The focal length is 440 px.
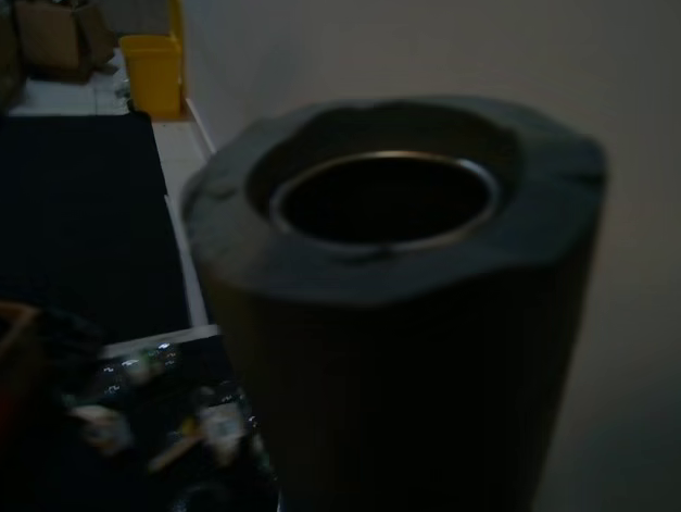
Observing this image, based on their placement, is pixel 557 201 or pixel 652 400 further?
pixel 652 400

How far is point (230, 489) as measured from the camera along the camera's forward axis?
658 millimetres

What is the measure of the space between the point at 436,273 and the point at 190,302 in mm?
938

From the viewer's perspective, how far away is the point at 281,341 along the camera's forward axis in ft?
0.269

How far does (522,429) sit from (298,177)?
80mm

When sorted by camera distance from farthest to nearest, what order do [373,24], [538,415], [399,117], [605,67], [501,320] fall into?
1. [373,24]
2. [605,67]
3. [399,117]
4. [538,415]
5. [501,320]

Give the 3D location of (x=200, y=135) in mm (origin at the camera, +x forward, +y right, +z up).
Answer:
(1438, -456, 393)

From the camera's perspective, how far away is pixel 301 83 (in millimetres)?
705

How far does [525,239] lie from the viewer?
0.255 feet

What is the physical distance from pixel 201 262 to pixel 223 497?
2.216 ft

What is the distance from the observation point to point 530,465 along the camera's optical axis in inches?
4.25

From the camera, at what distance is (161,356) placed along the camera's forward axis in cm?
78.0

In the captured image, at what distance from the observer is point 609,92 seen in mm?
286

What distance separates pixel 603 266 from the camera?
0.306 m

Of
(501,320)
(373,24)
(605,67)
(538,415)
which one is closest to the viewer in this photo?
(501,320)

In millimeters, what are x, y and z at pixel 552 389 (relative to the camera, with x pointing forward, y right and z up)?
(98, 47, -30)

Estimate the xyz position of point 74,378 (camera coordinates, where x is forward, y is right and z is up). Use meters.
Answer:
(0.733, -0.440, -0.203)

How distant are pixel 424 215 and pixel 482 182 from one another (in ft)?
0.067

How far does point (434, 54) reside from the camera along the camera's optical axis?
424 millimetres

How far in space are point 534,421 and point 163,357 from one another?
2.565 ft

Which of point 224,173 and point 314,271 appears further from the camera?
point 224,173

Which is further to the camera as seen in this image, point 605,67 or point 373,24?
point 373,24

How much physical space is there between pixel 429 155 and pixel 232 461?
694 mm
